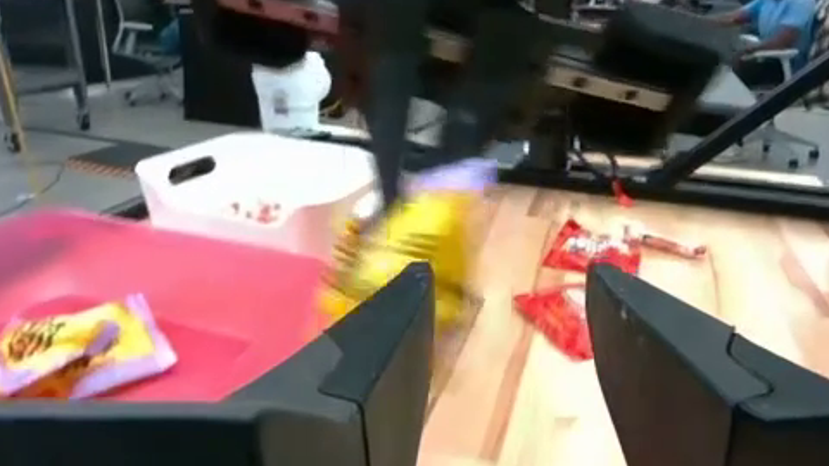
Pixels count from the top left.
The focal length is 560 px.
Is 13 cm more than the distance from the fingertips to the yellow packet at (406, 244)? (yes/no) -> Yes
Sideways adjustment for the pink basket at (7, 261)? Measure in centimetres. -> left 32.7
What distance separates the pink basket at (7, 261) from the camera? Measure in centimetres. -> 38.6
